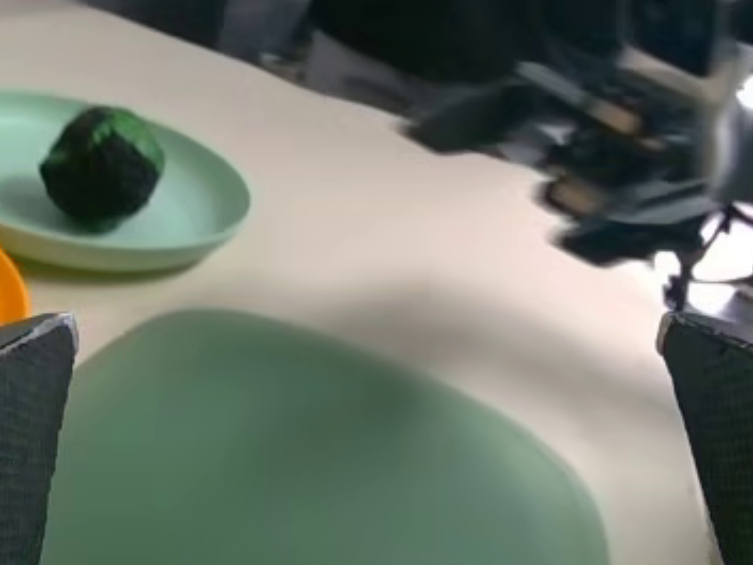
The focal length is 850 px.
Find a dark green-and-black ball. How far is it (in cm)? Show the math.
Location: (105, 165)
Edges: (61, 210), (145, 126)
Apparent span = √((145 − 61)² + (210 − 126)²) = 119 px
Physical span ≈ 5.9 cm
Depth = focal length × physical span / apparent span = 850 × 5.9 / 119 = 42.1 cm
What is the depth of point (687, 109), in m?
0.324
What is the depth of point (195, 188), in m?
0.497
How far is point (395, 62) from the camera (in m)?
0.960
